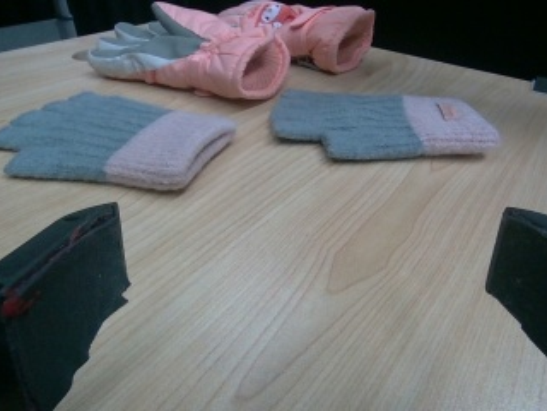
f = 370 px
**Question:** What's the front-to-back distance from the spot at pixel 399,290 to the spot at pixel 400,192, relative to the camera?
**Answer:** 5.9cm.

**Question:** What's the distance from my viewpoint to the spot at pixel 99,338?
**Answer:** Its depth is about 14.0cm.

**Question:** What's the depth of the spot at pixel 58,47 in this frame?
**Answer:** Depth: 44.3cm.

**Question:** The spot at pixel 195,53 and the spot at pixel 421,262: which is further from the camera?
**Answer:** The spot at pixel 195,53 sits farther back.

